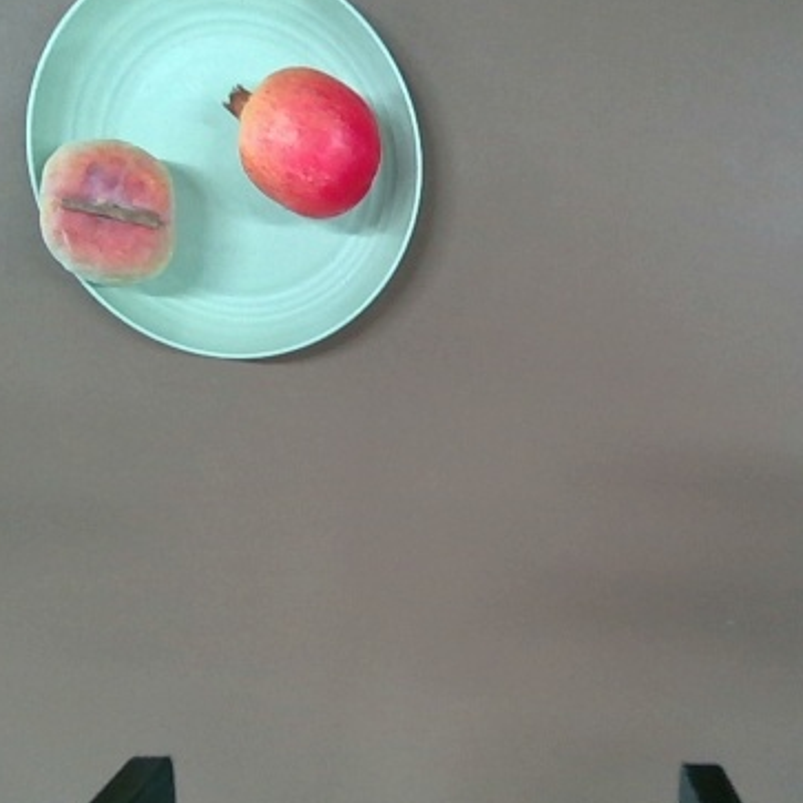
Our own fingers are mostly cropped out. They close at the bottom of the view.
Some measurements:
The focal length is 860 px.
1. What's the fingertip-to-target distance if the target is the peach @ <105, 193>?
40.8cm.
